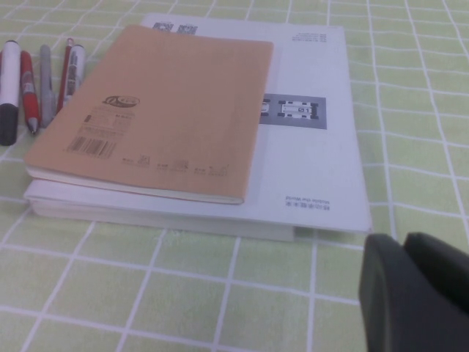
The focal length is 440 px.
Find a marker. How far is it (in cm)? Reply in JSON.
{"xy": [12, 51], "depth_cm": 41.7}
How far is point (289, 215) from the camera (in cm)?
26.7
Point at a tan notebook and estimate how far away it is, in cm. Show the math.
Location: (162, 120)
Endpoints: (71, 100), (257, 124)
Apparent size = √((257 − 71)² + (124 − 100)²) = 188 px
Physical size ≈ 13.9 cm
Distance from the camera = focal length × physical size ÷ apparent size = 440 × 13.9 ÷ 188 = 32.5 cm
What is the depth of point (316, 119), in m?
0.340
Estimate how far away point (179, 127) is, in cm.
31.8
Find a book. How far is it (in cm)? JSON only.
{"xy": [306, 181], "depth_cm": 28.9}
